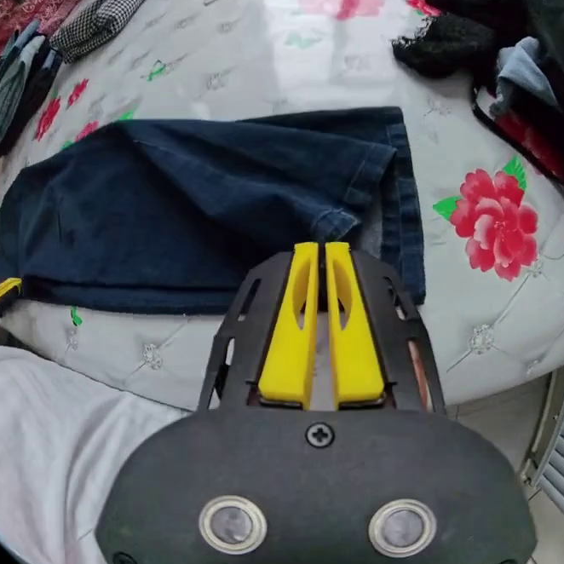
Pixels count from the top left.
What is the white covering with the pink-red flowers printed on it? A tablecloth
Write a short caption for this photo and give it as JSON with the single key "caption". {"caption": "A gripper with yellow fingers reaches toward a folded dark blue garment on a floral-covered table."}
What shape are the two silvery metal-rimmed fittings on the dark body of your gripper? Round
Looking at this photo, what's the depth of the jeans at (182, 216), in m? around 0.285 meters
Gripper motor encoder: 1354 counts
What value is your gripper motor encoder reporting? My gripper motor encoder reads 1354 counts.
